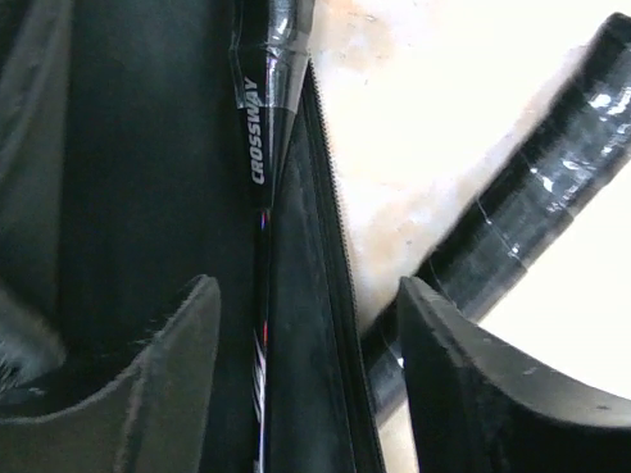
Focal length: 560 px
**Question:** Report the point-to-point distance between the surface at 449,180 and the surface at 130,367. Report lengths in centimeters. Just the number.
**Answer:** 12.6

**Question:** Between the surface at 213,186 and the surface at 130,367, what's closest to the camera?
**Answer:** surface at 130,367

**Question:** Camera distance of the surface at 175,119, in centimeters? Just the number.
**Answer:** 20.4

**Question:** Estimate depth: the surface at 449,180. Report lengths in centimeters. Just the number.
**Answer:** 18.2

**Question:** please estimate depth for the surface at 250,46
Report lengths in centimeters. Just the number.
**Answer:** 16.4

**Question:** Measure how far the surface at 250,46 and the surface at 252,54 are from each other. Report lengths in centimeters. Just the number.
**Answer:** 0.2

